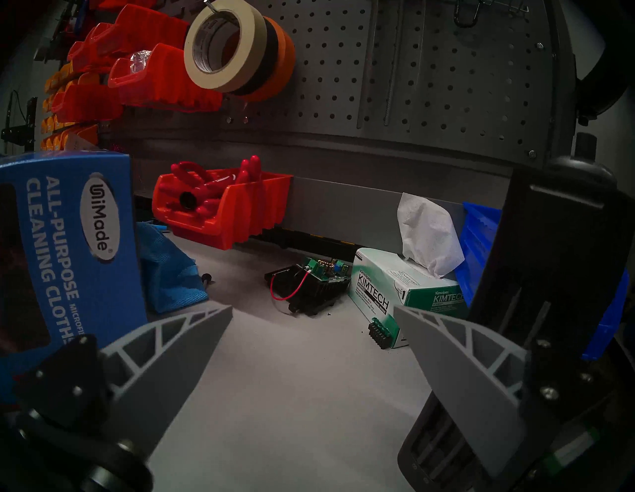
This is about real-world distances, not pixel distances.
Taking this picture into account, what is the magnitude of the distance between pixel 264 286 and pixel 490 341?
31.8cm

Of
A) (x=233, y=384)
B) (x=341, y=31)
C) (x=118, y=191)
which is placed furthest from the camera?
(x=341, y=31)

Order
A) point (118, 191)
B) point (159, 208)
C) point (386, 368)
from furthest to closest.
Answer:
point (159, 208) → point (386, 368) → point (118, 191)

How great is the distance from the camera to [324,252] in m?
0.490

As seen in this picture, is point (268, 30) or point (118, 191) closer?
point (118, 191)

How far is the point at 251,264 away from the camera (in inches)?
16.63

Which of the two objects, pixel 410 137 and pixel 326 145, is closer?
pixel 410 137

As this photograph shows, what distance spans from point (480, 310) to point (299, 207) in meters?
0.288

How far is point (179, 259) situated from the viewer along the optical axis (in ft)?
1.049

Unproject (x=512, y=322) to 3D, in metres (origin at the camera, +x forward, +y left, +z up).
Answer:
(0.094, -0.089, -0.035)

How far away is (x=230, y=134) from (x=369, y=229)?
0.293 meters

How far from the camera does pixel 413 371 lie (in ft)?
0.749

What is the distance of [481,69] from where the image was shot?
250 mm

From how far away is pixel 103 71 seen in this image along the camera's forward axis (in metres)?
0.386

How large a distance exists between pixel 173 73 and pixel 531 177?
39.1 cm

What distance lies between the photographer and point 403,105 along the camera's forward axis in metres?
0.298

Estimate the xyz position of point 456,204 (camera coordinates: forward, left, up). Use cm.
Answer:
(28.2, -17.5, 4.9)

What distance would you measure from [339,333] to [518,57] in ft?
1.360

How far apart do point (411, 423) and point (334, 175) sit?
321 millimetres

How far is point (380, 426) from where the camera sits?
0.566ft

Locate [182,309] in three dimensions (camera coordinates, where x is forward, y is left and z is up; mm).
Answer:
(283, 160, -80)

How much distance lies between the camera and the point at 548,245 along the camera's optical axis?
0.081m
